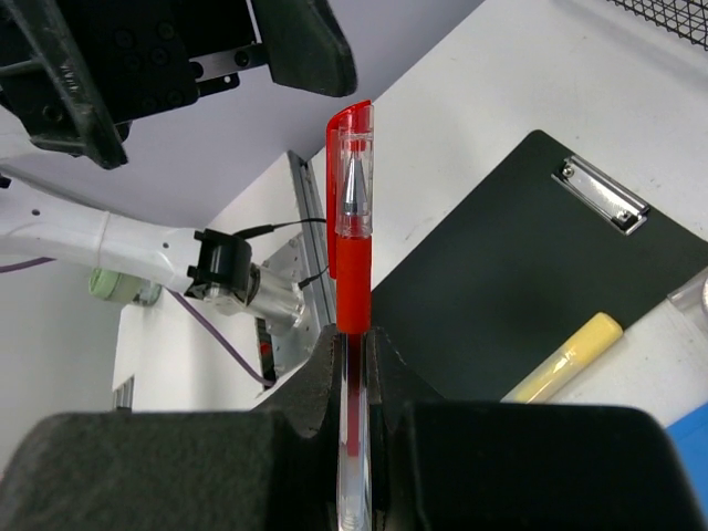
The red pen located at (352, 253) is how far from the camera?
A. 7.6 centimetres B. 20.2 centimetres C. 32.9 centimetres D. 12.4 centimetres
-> D. 12.4 centimetres
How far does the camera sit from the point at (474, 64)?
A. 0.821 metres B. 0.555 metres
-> B. 0.555 metres
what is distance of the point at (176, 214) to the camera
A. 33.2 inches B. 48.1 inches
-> A. 33.2 inches
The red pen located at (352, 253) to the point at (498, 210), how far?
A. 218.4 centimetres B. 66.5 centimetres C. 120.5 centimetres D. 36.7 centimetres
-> D. 36.7 centimetres
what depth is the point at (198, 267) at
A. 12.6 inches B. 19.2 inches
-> B. 19.2 inches
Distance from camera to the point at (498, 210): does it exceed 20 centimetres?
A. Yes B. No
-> A. Yes
